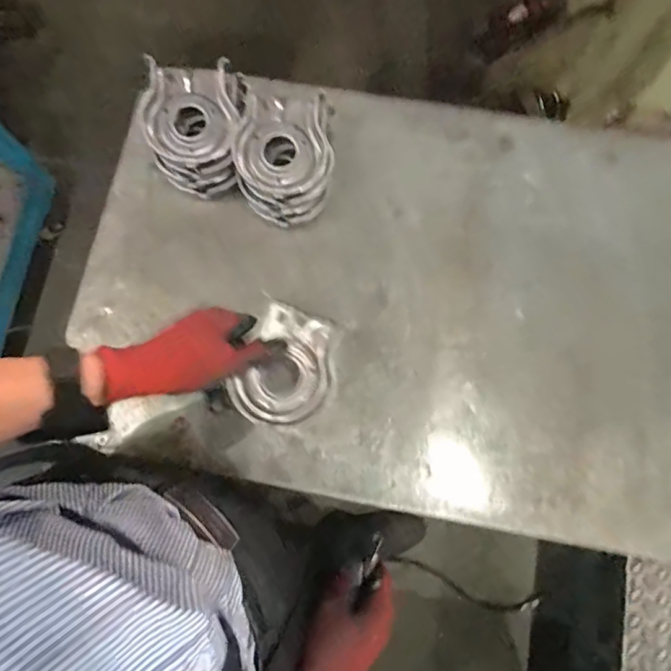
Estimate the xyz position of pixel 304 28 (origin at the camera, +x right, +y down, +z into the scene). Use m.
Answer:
(-0.120, -1.179, 1.847)

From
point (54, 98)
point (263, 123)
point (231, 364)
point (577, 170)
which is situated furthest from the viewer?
point (54, 98)

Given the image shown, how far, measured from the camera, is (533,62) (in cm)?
116.0

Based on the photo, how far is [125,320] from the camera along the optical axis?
571mm

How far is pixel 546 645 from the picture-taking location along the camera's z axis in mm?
1071

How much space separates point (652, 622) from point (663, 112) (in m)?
0.87

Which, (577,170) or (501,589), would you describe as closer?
(577,170)

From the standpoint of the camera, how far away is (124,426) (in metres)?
0.55

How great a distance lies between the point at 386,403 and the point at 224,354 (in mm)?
203

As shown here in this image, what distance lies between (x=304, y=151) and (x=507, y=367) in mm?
339

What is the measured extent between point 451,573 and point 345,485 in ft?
3.00

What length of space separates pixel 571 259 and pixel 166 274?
0.49 metres

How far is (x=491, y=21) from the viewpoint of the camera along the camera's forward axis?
1.48m

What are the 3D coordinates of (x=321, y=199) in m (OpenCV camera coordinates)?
(-0.016, -0.157, 0.553)

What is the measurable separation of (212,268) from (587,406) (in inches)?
18.21

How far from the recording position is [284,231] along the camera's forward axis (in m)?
0.58

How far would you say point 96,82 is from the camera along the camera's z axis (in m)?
1.58

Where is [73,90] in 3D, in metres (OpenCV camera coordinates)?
(-0.867, -0.814, 1.597)

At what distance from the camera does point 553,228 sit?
23.17 inches

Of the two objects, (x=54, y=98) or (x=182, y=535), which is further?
(x=54, y=98)

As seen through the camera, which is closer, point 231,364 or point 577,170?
point 231,364

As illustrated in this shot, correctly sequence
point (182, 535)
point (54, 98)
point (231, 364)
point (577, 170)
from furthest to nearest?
point (54, 98) > point (577, 170) > point (231, 364) > point (182, 535)

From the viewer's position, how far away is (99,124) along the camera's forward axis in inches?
62.44
